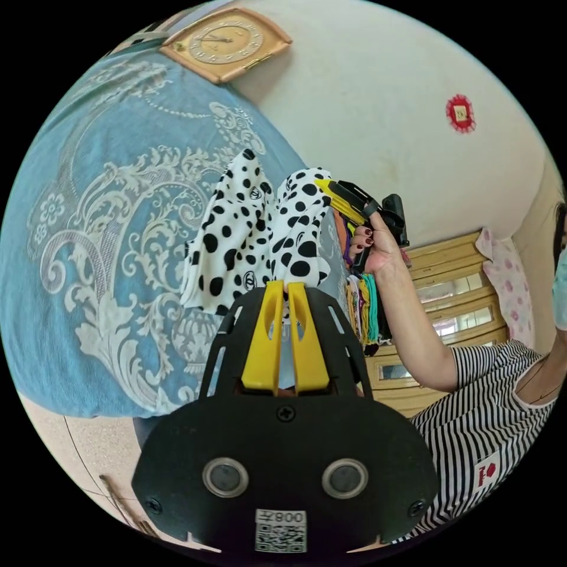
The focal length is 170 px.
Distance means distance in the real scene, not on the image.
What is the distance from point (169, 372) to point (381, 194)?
171.1cm

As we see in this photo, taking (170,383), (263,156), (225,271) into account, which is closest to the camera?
(170,383)

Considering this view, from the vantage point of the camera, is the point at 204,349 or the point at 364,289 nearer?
the point at 204,349

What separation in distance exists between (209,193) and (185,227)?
113 mm

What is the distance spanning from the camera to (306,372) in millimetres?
67

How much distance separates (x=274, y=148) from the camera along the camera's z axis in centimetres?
62.1

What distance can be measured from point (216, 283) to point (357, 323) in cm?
94.7

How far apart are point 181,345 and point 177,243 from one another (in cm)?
15.7

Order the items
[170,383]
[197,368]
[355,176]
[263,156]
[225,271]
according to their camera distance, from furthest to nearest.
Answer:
[355,176] → [263,156] → [225,271] → [197,368] → [170,383]

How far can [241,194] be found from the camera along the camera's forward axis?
34.7cm

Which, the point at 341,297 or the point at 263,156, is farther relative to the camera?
the point at 341,297

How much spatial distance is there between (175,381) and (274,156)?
83.8 cm

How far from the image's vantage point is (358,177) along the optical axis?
105.4cm

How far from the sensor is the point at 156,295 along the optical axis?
188mm

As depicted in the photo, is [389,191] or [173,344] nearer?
[173,344]

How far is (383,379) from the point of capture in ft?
5.926

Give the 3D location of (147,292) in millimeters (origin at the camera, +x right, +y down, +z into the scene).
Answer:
(-183, 4, 179)

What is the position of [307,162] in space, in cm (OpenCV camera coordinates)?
(15.8, -87.2, 95.3)

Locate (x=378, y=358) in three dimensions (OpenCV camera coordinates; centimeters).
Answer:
(126.5, 93.9, 192.5)

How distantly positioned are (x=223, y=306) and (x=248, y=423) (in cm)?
23.7

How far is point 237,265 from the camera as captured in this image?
0.303 metres

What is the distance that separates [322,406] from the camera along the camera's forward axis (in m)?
0.049

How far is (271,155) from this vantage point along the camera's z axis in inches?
23.13
